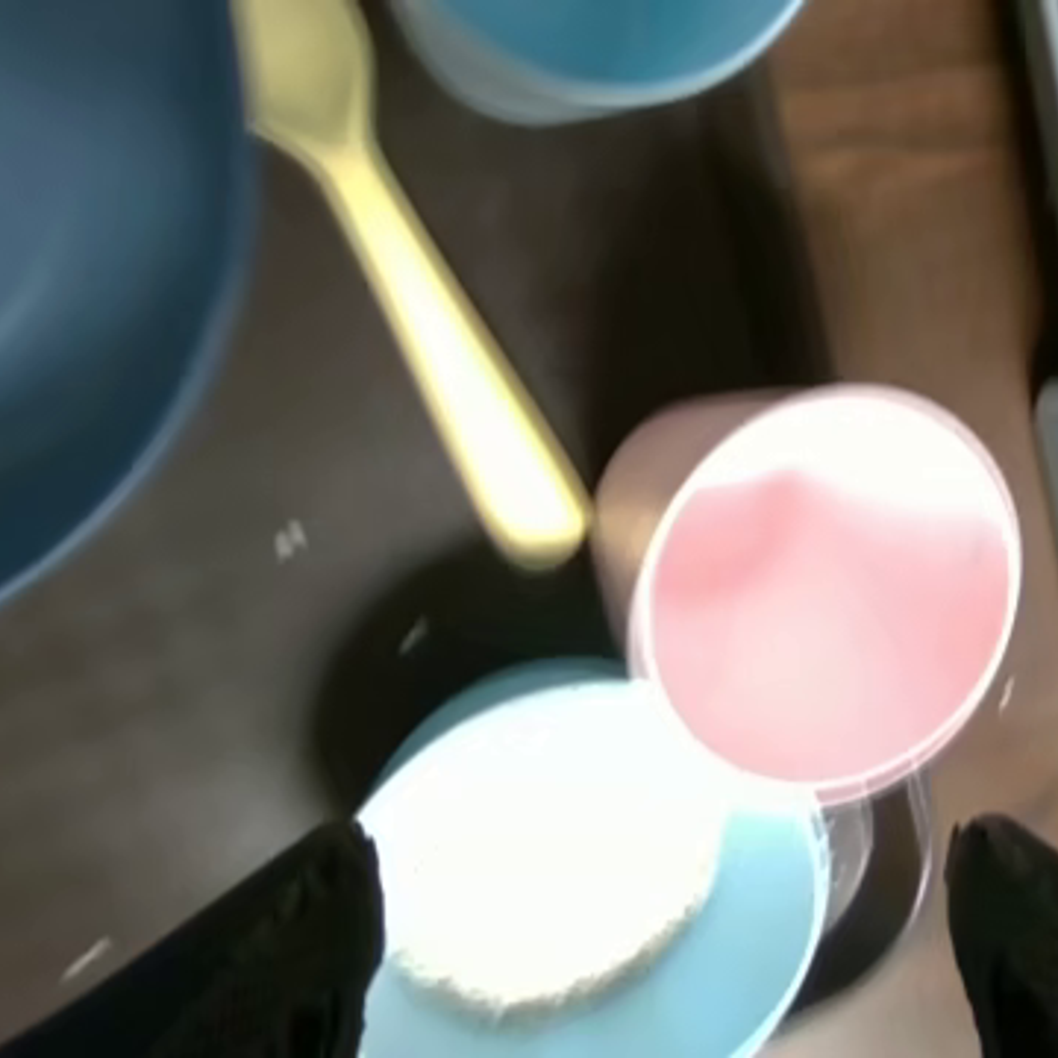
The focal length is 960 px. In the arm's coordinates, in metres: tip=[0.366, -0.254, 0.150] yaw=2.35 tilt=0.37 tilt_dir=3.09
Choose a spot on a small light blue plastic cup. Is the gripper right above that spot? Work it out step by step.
Small light blue plastic cup: pixel (586, 77)
Going straight down, the gripper lands at: (481, 541)
Error right in the picture ~ 0.010 m
Error up in the picture ~ 0.091 m
Picture right, in the arm's axes = (cos(yaw), sin(yaw)) = (cos(2.35), sin(2.35)) = (-0.703, 0.711)
Picture up, in the arm's axes = (-sin(yaw), cos(yaw)) = (-0.711, -0.703)
Move = error right * picture right + error up * picture up = 0.010 * (-0.703, 0.711) + 0.091 * (-0.711, -0.703) = (-0.072, -0.057) m
Target = tip + move = (0.366, -0.254) + (-0.072, -0.057) = (0.294, -0.311) m
Distance to move = sqrt((-0.072)**2 + (-0.057)**2) = 0.092 m
Lined up (within 0.02 m)? 0.092 >= 0.02, so no
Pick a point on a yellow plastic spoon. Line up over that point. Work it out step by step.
Yellow plastic spoon: pixel (483, 421)
Going straight down, the gripper lands at: (481, 541)
Error right in the picture ~ 0.001 m
Error up in the picture ~ 0.030 m
Picture right, in the arm's axes = (cos(yaw), sin(yaw)) = (cos(2.35), sin(2.35)) = (-0.703, 0.711)
Picture up, in the arm's axes = (-sin(yaw), cos(yaw)) = (-0.711, -0.703)
Move = error right * picture right + error up * picture up = 0.001 * (-0.703, 0.711) + 0.030 * (-0.711, -0.703) = (-0.022, -0.020) m
Target = tip + move = (0.366, -0.254) + (-0.022, -0.020) = (0.344, -0.274) m
Distance to move = sqrt((-0.022)**2 + (-0.020)**2) = 0.030 m
Lined up before the move (within 0.02 m)? 0.030 >= 0.02, so no
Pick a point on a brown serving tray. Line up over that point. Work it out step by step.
Brown serving tray: pixel (7, 797)
Going straight down, the gripper lands at: (481, 541)
Error right in the picture ~ -0.113 m
Error up in the picture ~ -0.058 m
Picture right, in the arm's axes = (cos(yaw), sin(yaw)) = (cos(2.35), sin(2.35)) = (-0.703, 0.711)
Picture up, in the arm's axes = (-sin(yaw), cos(yaw)) = (-0.711, -0.703)
Move = error right * picture right + error up * picture up = -0.113 * (-0.703, 0.711) + (-0.058) * (-0.711, -0.703) = (0.121, -0.040) m
Target = tip + move = (0.366, -0.254) + (0.121, -0.040) = (0.487, -0.294) m
Distance to move = sqrt(0.121**2 + (-0.040)**2) = 0.127 m
Lined up before the move (within 0.02 m)? 0.127 >= 0.02, so no
